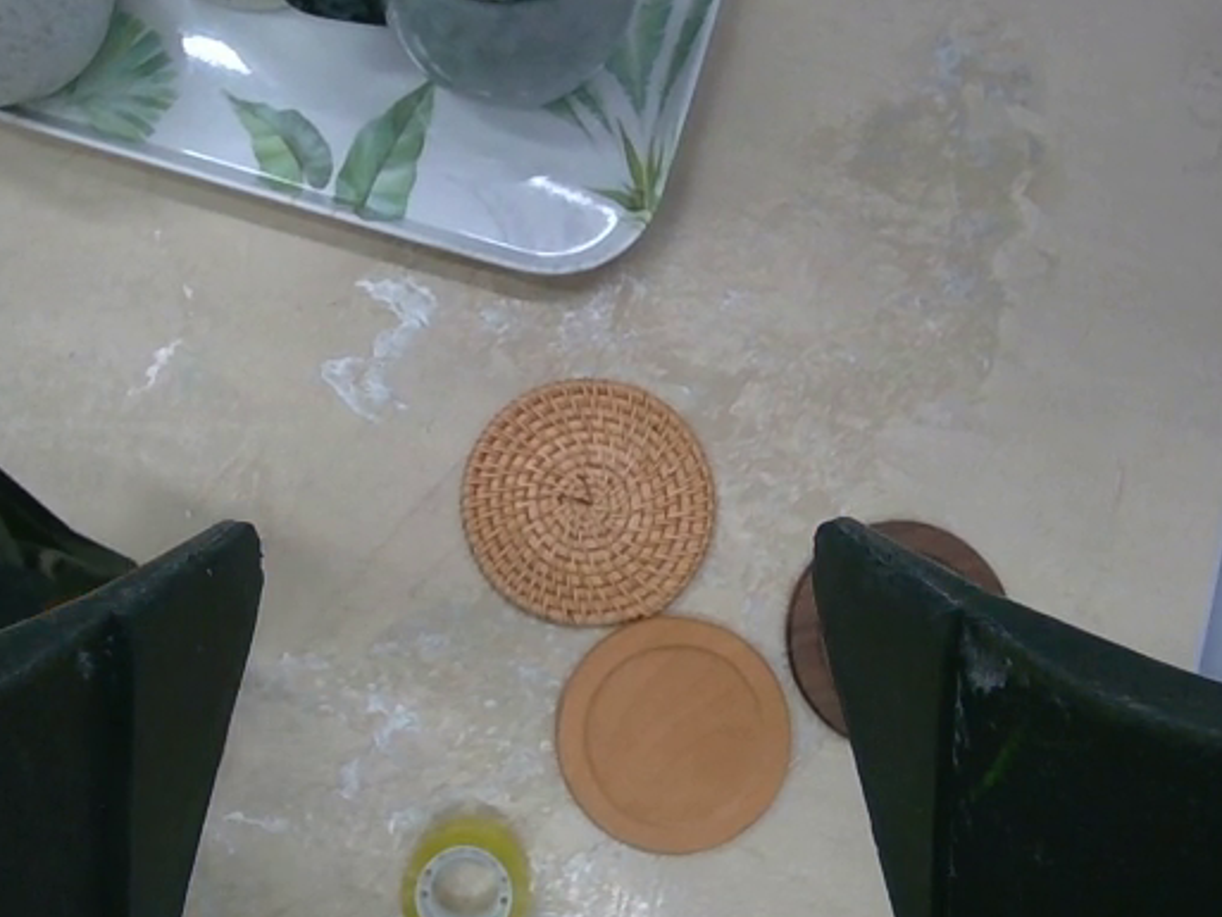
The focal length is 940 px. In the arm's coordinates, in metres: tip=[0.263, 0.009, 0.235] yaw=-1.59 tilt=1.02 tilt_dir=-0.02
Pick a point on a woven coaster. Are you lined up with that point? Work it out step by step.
Woven coaster: at (587, 482)
Going straight down, the gripper lands at: (538, 545)
Offset right in the picture ~ 0.020 m
Offset up in the picture ~ 0.025 m
Picture right, in the arm's axes = (cos(yaw), sin(yaw)) = (cos(-1.59), sin(-1.59)) = (-0.019, -1.000)
Picture up, in the arm's axes = (-sin(yaw), cos(yaw)) = (1.000, -0.019)
Move = offset right * picture right + offset up * picture up = 0.020 * (-0.019, -1.000) + 0.025 * (1.000, -0.019) = (0.025, -0.020) m
Target = tip + move = (0.263, 0.009) + (0.025, -0.020) = (0.288, -0.011) m
Distance to move = sqrt(0.025**2 + (-0.020)**2) = 0.032 m
Lined up (within 0.02 m)? 0.032 >= 0.02, so no
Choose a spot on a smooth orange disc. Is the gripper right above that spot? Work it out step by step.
Smooth orange disc: at (672, 710)
Going straight down, the gripper lands at: (538, 545)
Offset right in the picture ~ 0.052 m
Offset up in the picture ~ -0.063 m
Picture right, in the arm's axes = (cos(yaw), sin(yaw)) = (cos(-1.59), sin(-1.59)) = (-0.019, -1.000)
Picture up, in the arm's axes = (-sin(yaw), cos(yaw)) = (1.000, -0.019)
Move = offset right * picture right + offset up * picture up = 0.052 * (-0.019, -1.000) + (-0.063) * (1.000, -0.019) = (-0.064, -0.051) m
Target = tip + move = (0.263, 0.009) + (-0.064, -0.051) = (0.199, -0.042) m
Distance to move = sqrt((-0.064)**2 + (-0.051)**2) = 0.082 m
Lined up (within 0.02 m)? 0.082 >= 0.02, so no
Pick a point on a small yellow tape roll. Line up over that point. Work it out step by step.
Small yellow tape roll: at (475, 846)
Going straight down, the gripper lands at: (538, 545)
Offset right in the picture ~ -0.023 m
Offset up in the picture ~ -0.111 m
Picture right, in the arm's axes = (cos(yaw), sin(yaw)) = (cos(-1.59), sin(-1.59)) = (-0.019, -1.000)
Picture up, in the arm's axes = (-sin(yaw), cos(yaw)) = (1.000, -0.019)
Move = offset right * picture right + offset up * picture up = -0.023 * (-0.019, -1.000) + (-0.111) * (1.000, -0.019) = (-0.111, 0.025) m
Target = tip + move = (0.263, 0.009) + (-0.111, 0.025) = (0.152, 0.034) m
Distance to move = sqrt((-0.111)**2 + 0.025**2) = 0.114 m
Lined up already (within 0.02 m)? 0.114 >= 0.02, so no
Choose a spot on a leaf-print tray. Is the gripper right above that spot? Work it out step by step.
Leaf-print tray: at (306, 113)
Going straight down, the gripper lands at: (538, 545)
Offset right in the picture ~ -0.095 m
Offset up in the picture ~ 0.176 m
Picture right, in the arm's axes = (cos(yaw), sin(yaw)) = (cos(-1.59), sin(-1.59)) = (-0.019, -1.000)
Picture up, in the arm's axes = (-sin(yaw), cos(yaw)) = (1.000, -0.019)
Move = offset right * picture right + offset up * picture up = -0.095 * (-0.019, -1.000) + 0.176 * (1.000, -0.019) = (0.178, 0.092) m
Target = tip + move = (0.263, 0.009) + (0.178, 0.092) = (0.441, 0.101) m
Distance to move = sqrt(0.178**2 + 0.092**2) = 0.200 m
Lined up (within 0.02 m)? 0.200 >= 0.02, so no
